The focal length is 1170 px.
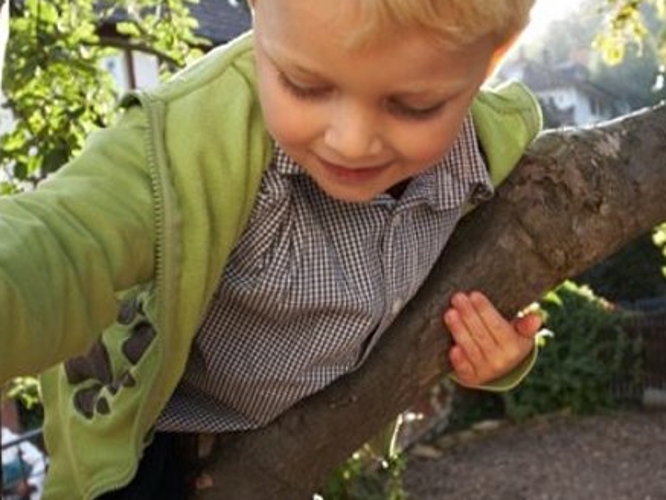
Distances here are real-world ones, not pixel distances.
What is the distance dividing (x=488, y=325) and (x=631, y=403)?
41.6 feet

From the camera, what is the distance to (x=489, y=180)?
164 cm

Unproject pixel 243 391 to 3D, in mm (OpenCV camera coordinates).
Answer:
(-121, 191, 1579)

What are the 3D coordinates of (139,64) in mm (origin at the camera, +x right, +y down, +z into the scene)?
(-2151, -2064, 13135)

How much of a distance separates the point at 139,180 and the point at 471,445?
1075cm

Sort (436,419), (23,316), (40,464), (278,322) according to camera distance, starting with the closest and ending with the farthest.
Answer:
(23,316), (278,322), (40,464), (436,419)

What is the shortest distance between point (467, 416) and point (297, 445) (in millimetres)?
11422

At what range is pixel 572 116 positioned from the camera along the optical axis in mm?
58442

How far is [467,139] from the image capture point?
1.64 meters

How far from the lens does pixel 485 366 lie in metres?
1.53

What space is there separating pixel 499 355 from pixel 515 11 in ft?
1.50

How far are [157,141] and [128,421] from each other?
37 centimetres

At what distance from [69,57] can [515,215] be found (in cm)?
342

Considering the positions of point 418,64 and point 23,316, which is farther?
point 418,64

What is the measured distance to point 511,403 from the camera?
1287 centimetres

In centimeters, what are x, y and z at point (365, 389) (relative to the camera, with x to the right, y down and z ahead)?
(4, 18, 151)

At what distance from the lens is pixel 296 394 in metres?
1.54

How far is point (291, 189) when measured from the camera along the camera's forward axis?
159 cm

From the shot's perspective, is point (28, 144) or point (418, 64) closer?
point (418, 64)

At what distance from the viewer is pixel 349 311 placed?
62.7 inches

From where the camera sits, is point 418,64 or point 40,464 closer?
point 418,64

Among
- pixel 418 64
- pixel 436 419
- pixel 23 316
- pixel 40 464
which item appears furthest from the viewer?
pixel 436 419

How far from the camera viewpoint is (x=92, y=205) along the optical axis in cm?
131
